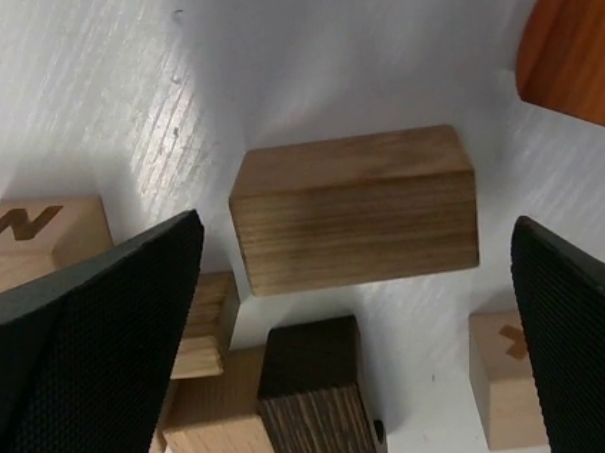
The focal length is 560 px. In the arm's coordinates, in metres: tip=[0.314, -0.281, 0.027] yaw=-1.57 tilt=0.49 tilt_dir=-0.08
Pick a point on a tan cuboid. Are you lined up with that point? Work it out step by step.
Tan cuboid: pixel (353, 207)
Spot straight below the gripper: (353, 222)
Gap right in the image ≈ 0.001 m
Gap up in the image ≈ 0.011 m
Image right, in the arm's axes = (cos(yaw), sin(yaw)) = (cos(-1.57), sin(-1.57)) = (0.001, -1.000)
Image up, in the arm's axes = (-sin(yaw), cos(yaw)) = (1.000, 0.001)
Move = gap right * image right + gap up * image up = 0.001 * (0.001, -1.000) + 0.011 * (1.000, 0.001) = (0.011, -0.001) m
Target = tip + move = (0.314, -0.281) + (0.011, -0.001) = (0.325, -0.282) m
Length of the move = sqrt(0.011^2 + (-0.001)^2) = 0.011 m
Lined up (within 0.02 m)? 0.011 < 0.02, so yes
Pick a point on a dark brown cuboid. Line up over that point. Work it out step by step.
Dark brown cuboid: pixel (321, 403)
Spot straight below the gripper: (353, 222)
Gap right in the image ≈ -0.009 m
Gap up in the image ≈ -0.053 m
Image right, in the arm's axes = (cos(yaw), sin(yaw)) = (cos(-1.57), sin(-1.57)) = (0.001, -1.000)
Image up, in the arm's axes = (-sin(yaw), cos(yaw)) = (1.000, 0.001)
Move = gap right * image right + gap up * image up = -0.009 * (0.001, -1.000) + (-0.053) * (1.000, 0.001) = (-0.053, 0.009) m
Target = tip + move = (0.314, -0.281) + (-0.053, 0.009) = (0.261, -0.272) m
Length of the move = sqrt((-0.053)^2 + 0.009^2) = 0.054 m
Lined up already (within 0.02 m)? 0.054 >= 0.02, so no
